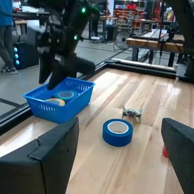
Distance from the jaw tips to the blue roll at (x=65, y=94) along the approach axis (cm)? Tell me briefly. Around 37.6 cm to go.
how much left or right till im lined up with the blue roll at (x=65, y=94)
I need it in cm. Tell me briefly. About 12.7 cm left, I think.
